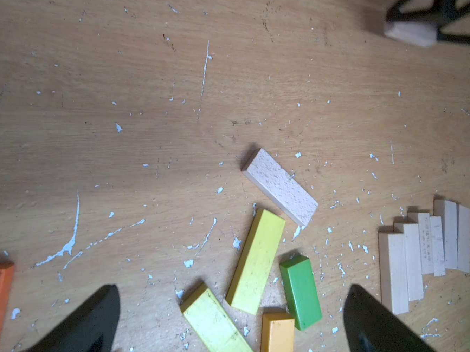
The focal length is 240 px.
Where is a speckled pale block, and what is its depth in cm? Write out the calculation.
Location: (264, 171)
Edge pixels: (251, 158), (311, 217)
Span in the image = sqrt((311 - 251)^2 + (217 - 158)^2) = 84 px
True span: about 9.1 cm
Depth = focal length * true span / span in the image = 240 * 9.1 / 84 = 26.0 cm
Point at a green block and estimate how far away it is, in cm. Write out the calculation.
Location: (296, 268)
Edge pixels: (285, 296), (316, 289)
Span in the image = sqrt((316 - 285)^2 + (296 - 289)^2) = 32 px
True span: about 3.3 cm
Depth = focal length * true span / span in the image = 240 * 3.3 / 32 = 24.8 cm
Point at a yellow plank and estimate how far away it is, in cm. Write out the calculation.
Location: (278, 322)
Edge pixels: (261, 341), (293, 342)
Span in the image = sqrt((293 - 261)^2 + (342 - 341)^2) = 32 px
True span: about 3.2 cm
Depth = focal length * true span / span in the image = 240 * 3.2 / 32 = 24.0 cm
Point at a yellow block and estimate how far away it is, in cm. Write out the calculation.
Location: (254, 265)
Edge pixels: (241, 255), (271, 266)
Span in the image = sqrt((271 - 241)^2 + (266 - 255)^2) = 32 px
True span: about 3.2 cm
Depth = focal length * true span / span in the image = 240 * 3.2 / 32 = 24.0 cm
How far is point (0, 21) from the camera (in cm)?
18.5
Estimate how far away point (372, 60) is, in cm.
33.9
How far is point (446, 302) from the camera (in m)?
0.345
